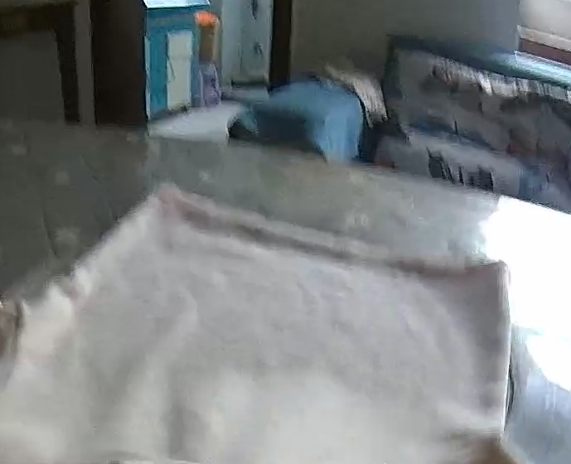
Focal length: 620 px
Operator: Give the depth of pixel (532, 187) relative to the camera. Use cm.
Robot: It's about 163.5 centimetres away.
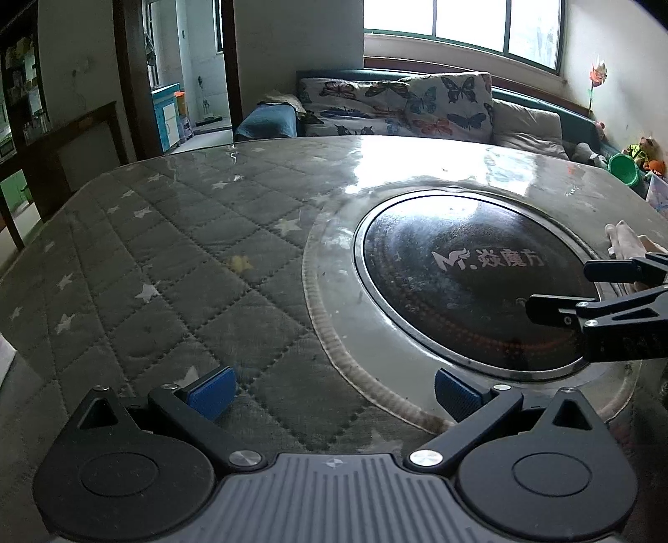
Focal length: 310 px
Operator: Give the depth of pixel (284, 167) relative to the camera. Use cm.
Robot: It's about 37.5 centimetres away.
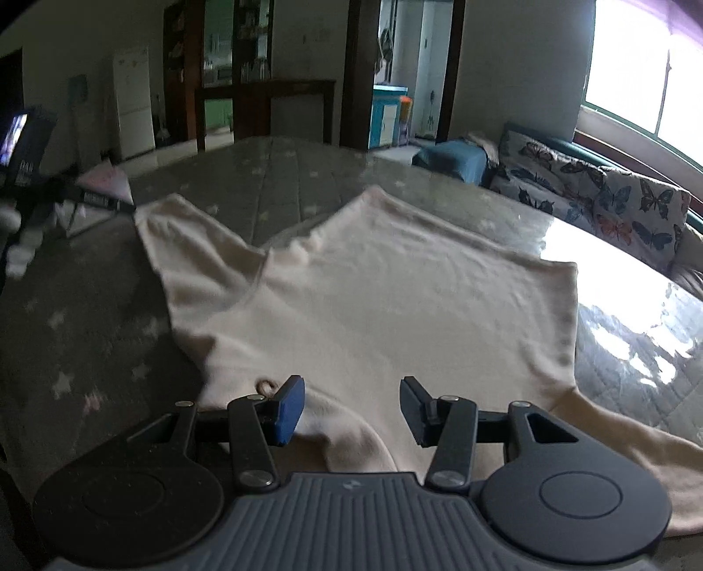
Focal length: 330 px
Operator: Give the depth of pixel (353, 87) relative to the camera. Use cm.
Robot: It's about 204.3 centimetres away.
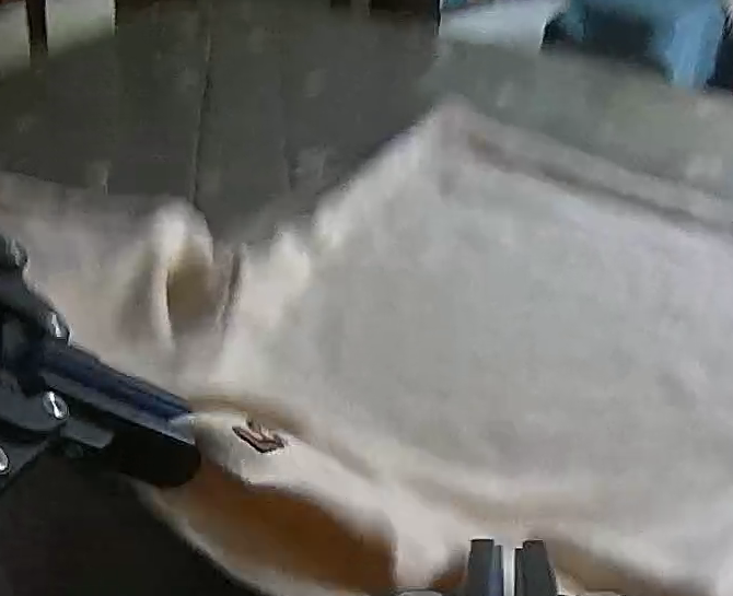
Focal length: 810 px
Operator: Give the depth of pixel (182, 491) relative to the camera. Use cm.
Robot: It's about 22.5 centimetres away.
